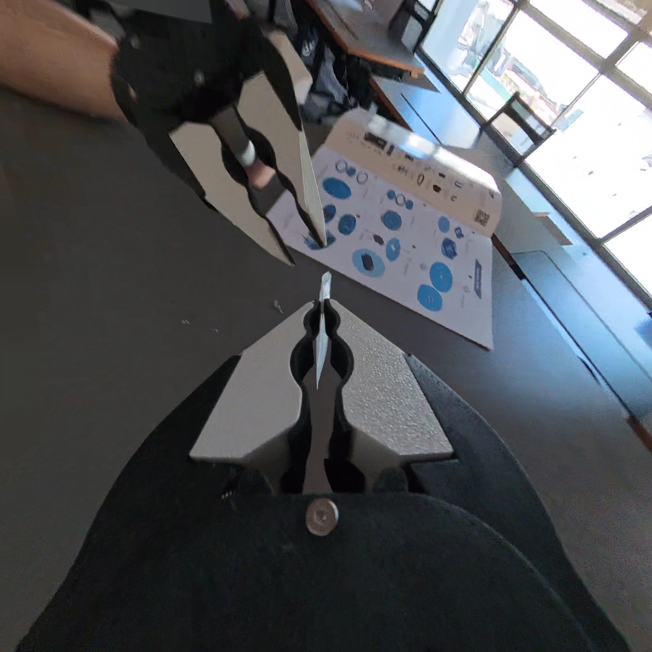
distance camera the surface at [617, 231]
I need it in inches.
97.8 in

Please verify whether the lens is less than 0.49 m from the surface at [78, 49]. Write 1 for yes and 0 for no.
1

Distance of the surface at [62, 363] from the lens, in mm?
176 mm

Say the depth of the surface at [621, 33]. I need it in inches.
90.1 in

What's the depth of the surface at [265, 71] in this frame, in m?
0.158 m

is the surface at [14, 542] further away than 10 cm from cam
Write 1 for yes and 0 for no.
1

